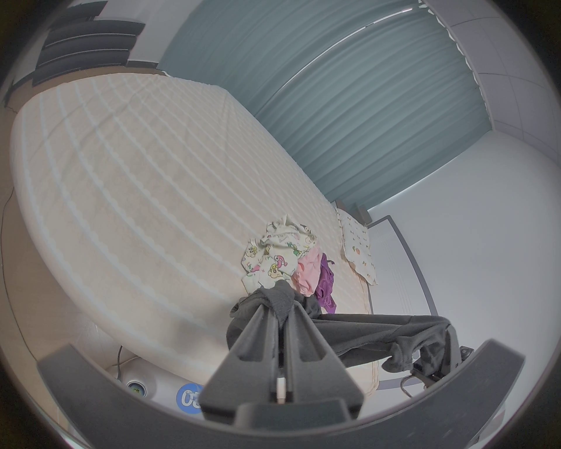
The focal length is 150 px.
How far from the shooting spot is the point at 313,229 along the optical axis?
2.803ft

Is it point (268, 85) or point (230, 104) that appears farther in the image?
point (268, 85)

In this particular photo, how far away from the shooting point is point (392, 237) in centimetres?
121.4

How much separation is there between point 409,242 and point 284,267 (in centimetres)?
129.7

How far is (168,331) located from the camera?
0.642ft

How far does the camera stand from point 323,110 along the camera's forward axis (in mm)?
1238

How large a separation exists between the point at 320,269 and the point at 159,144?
69.1 centimetres

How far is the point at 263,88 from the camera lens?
3.922 ft

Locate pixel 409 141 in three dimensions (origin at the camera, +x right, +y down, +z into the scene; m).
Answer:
(1.381, -0.884, 1.176)

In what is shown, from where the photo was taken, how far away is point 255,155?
76.3cm

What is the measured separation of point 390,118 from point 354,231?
121.6cm

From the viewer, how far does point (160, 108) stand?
15.53 inches

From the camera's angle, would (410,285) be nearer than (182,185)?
No

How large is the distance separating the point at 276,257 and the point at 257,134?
92.0cm

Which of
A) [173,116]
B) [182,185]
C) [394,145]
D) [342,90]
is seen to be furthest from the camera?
[394,145]

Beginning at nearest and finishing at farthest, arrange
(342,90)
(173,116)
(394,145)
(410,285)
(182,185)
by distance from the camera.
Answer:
1. (182,185)
2. (173,116)
3. (410,285)
4. (342,90)
5. (394,145)

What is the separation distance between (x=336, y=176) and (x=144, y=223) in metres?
1.76

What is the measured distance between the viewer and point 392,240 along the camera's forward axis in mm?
1194

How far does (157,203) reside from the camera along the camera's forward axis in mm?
289

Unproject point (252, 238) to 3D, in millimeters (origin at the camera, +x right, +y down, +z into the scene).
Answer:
(-79, 42, 443)

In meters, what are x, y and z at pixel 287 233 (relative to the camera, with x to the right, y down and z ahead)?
(0.025, 0.029, 0.479)

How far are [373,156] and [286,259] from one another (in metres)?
1.62

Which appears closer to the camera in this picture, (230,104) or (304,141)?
(230,104)
